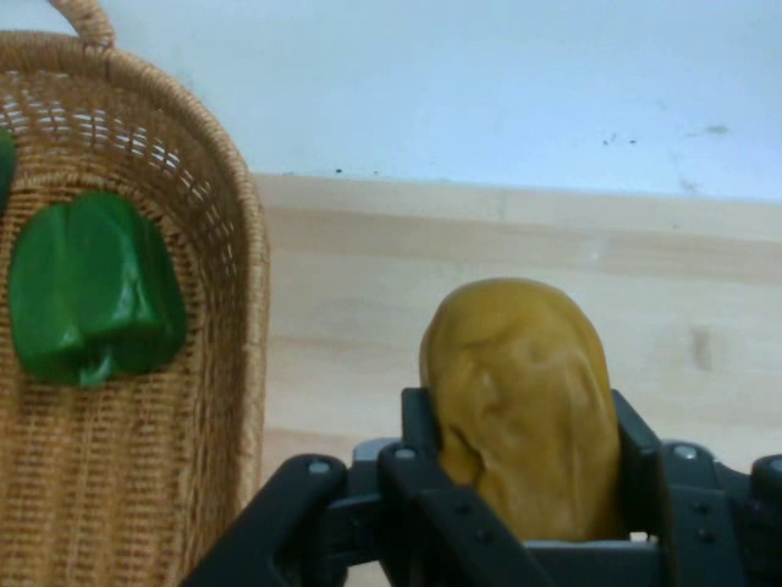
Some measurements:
Operator: the green pepper how wide
A. 46 millimetres B. 74 millimetres C. 28 millimetres
Robot: B
Operator: Please report the distance between the lens and the board.
A. 567 millimetres B. 391 millimetres C. 822 millimetres
Robot: B
Operator: How far is the potato from me, looking through this camera?
A. 331 millimetres B. 151 millimetres C. 69 millimetres D. 32 millimetres
Robot: B
Operator: Length of the straight line joining the green pepper seen at (92, 287) and the potato seen at (518, 405)?
A. 340 millimetres B. 231 millimetres C. 157 millimetres D. 107 millimetres
Robot: B
Operator: Camera-to-green pepper range?
A. 2098 millimetres B. 600 millimetres C. 1122 millimetres D. 321 millimetres
Robot: D
